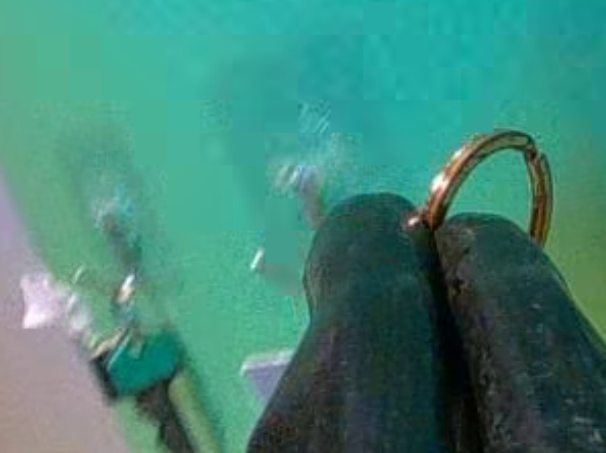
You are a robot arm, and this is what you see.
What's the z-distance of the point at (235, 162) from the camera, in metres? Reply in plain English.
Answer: The distance from the camera to the point at (235, 162) is 0.195 m.
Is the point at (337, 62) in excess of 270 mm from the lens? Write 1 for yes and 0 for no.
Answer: 0
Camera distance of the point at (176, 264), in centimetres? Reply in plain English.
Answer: The point at (176, 264) is at a depth of 24.7 cm.
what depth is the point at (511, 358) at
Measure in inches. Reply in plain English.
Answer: Along the camera's viewing axis, the point at (511, 358) is 2.7 in out.
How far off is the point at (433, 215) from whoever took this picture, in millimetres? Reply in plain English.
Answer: Seen from the camera, the point at (433, 215) lies at a depth of 107 mm.
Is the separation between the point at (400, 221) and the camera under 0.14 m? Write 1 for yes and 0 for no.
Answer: 1
